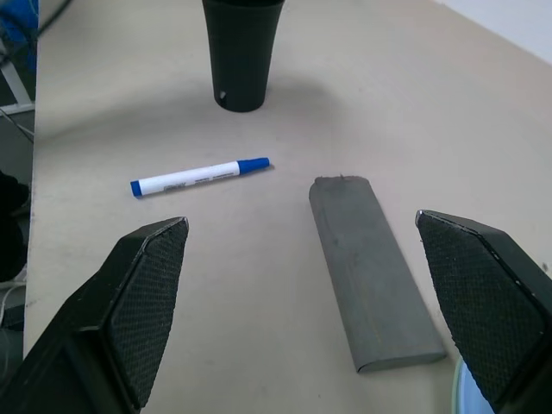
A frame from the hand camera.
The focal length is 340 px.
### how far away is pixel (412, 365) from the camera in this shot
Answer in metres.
0.216 metres.

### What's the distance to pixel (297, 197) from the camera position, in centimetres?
31.4 centimetres.

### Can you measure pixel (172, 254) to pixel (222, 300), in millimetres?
158 millimetres.

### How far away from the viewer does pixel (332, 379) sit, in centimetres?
20.9 centimetres.

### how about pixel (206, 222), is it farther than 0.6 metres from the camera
No.

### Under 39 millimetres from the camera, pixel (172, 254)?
No.

